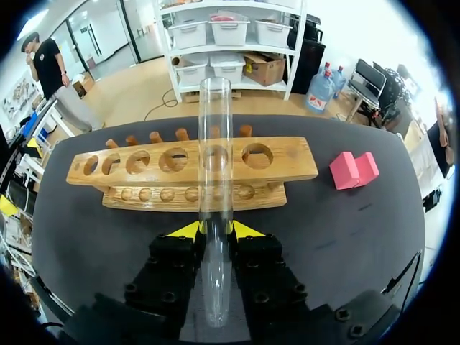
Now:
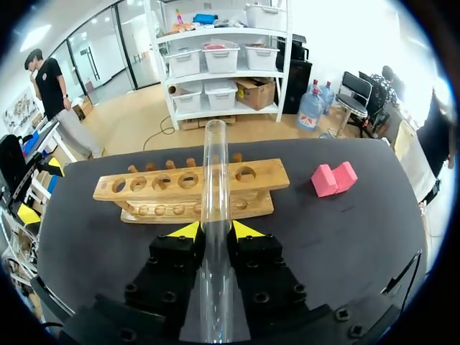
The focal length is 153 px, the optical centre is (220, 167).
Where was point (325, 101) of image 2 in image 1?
[336, 85]
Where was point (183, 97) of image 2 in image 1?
[187, 69]
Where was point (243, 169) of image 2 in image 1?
[253, 148]
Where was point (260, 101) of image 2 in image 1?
[268, 77]
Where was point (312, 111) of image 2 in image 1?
[322, 94]
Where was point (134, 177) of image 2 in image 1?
[108, 154]
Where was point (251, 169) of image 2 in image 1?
[266, 147]
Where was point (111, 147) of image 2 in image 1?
[111, 122]
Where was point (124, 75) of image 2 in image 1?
[127, 49]
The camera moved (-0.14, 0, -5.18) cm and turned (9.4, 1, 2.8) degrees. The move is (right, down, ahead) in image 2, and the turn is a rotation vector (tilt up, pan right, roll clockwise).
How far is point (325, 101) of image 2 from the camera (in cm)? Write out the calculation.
Match in image 1: (336, 85)
Lens distortion: too large to triangulate
Depth ≈ 150.3 cm
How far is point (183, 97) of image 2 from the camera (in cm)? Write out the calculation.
Match in image 1: (187, 69)
Lens distortion: too large to triangulate
Depth ≈ 130.5 cm
